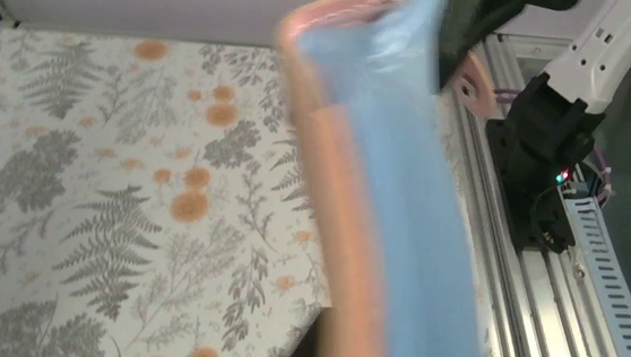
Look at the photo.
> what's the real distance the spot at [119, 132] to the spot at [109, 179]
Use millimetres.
~73 mm
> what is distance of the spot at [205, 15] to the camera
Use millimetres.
794 mm.
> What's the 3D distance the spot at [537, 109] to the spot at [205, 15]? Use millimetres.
545 mm or so.
